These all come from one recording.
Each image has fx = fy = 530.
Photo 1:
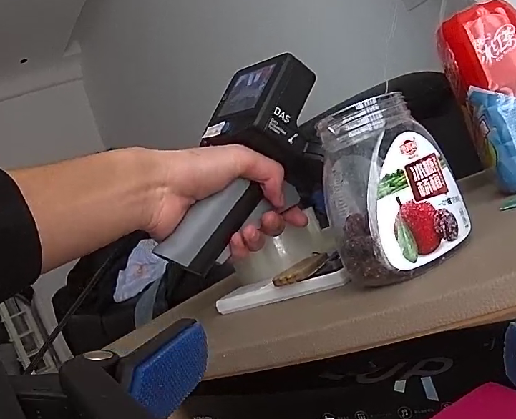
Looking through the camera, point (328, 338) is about 0.29 m away.
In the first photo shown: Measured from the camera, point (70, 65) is 4.66 m away.
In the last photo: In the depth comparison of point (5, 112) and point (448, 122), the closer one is point (448, 122).
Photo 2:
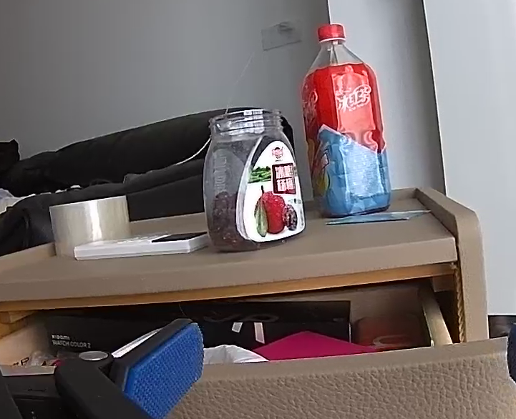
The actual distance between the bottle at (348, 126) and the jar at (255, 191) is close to 0.19 m.
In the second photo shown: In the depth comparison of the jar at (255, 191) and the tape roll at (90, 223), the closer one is the jar.
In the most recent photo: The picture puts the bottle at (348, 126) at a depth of 0.55 m.
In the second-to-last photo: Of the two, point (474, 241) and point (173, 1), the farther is point (173, 1).
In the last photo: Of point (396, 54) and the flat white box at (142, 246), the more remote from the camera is point (396, 54).
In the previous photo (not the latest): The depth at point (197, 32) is 2.84 m.
